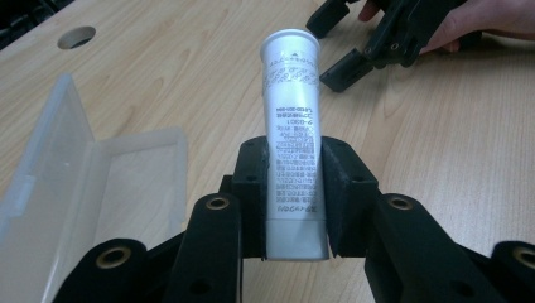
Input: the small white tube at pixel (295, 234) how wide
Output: Around 0.7 in.
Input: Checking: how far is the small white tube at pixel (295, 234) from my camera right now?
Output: Around 3.3 in.
